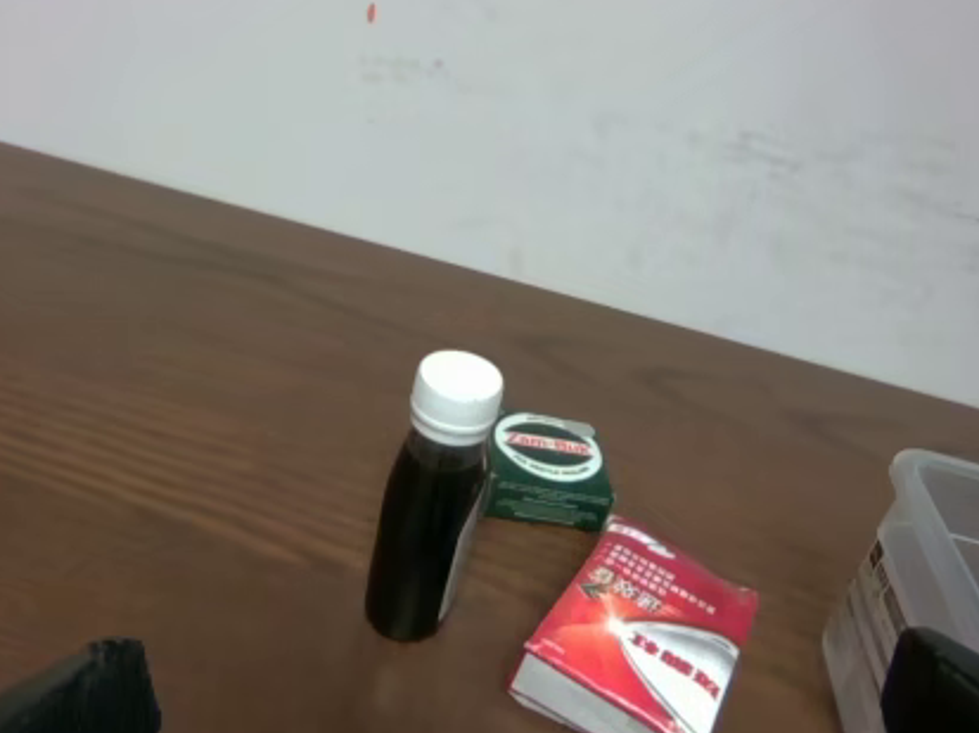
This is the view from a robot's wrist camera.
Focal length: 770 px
[request] The bottle stays where it is. Does the red box at pixel (624,672) need to be moved left or right to reach it? Return JSON.
[reply] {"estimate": "left"}
[request] In the image, to move the bottle to the red box at pixel (624,672), is the direction down or up? Return JSON.
[reply] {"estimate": "down"}
[request] Quick check: is the bottle less than 6 cm wide? Return JSON.
[reply] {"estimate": true}
